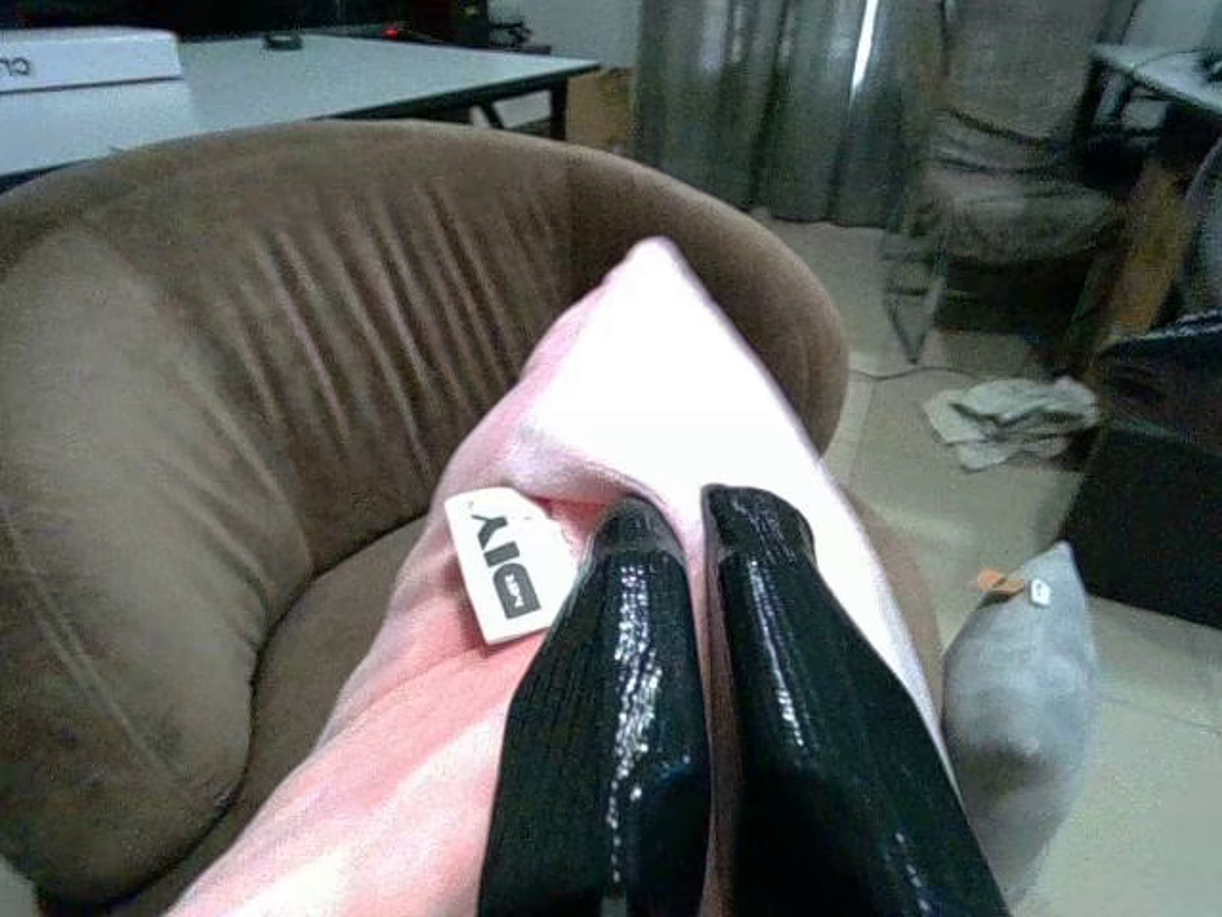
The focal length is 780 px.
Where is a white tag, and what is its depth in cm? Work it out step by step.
Location: (516, 554)
Edge pixels: (463, 573), (566, 543)
Span in pixels = √((566 - 463)² + (573 - 543)²) = 107 px
True span ≈ 1.8 cm
Depth = focal length × true span / span in pixels = 780 × 1.8 / 107 = 13.1 cm
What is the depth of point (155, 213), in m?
0.628
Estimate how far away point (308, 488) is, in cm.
70.2
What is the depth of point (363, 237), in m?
0.740
